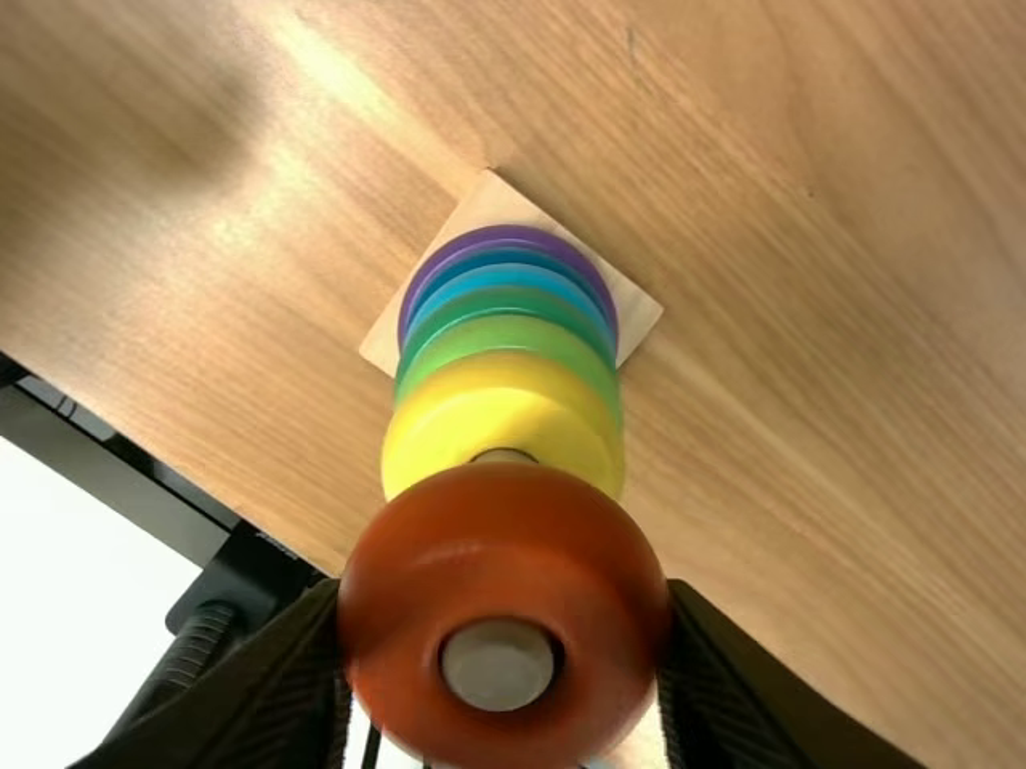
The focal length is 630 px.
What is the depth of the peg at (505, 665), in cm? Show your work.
Real size ≈ 1.3 cm
Opposite edges: (441, 665), (553, 665)
Size in the image = 553 - 441 = 112 px
Distance = focal length * real size / size in the image = 630 * 1.3 / 112 = 7.3 cm
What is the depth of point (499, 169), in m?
0.232
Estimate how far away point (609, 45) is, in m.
0.217
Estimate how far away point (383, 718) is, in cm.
7.9
